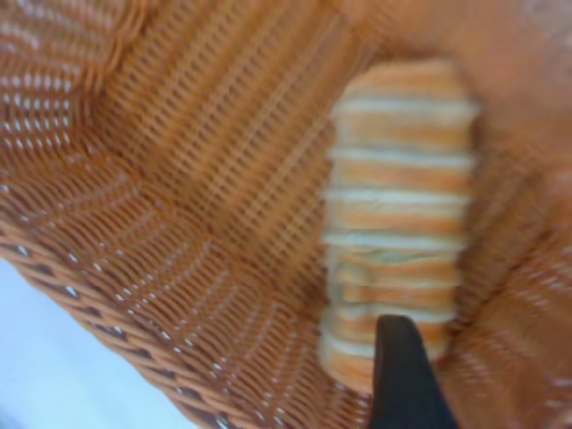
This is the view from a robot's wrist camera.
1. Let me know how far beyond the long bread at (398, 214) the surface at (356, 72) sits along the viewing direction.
The surface at (356, 72) is 0.042 m farther back.
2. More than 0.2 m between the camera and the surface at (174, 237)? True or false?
True
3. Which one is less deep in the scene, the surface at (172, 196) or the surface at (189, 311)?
The surface at (189, 311), it seems.
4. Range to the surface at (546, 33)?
About 0.196 m from the camera.
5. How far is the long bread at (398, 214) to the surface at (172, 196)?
My estimate is 0.124 m.
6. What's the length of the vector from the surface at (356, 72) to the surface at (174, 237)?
0.124 m or so.
